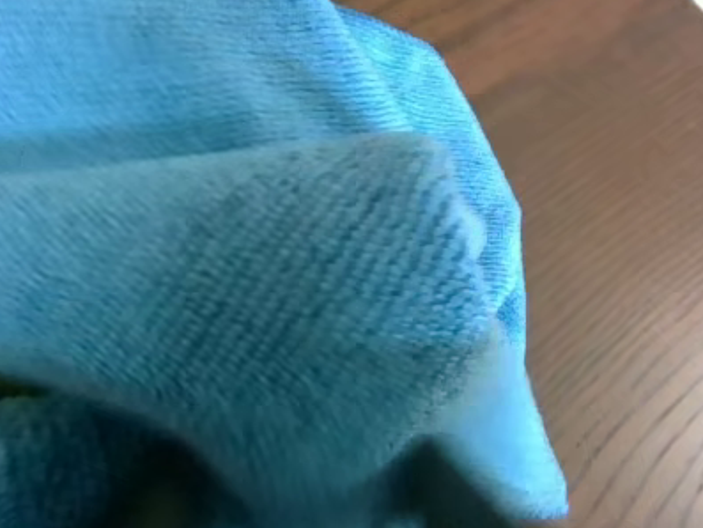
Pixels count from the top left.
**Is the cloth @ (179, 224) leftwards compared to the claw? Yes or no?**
Yes.

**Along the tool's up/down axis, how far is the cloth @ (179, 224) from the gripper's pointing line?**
Up: 44 millimeters.

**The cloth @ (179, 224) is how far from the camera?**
~78 millimeters.

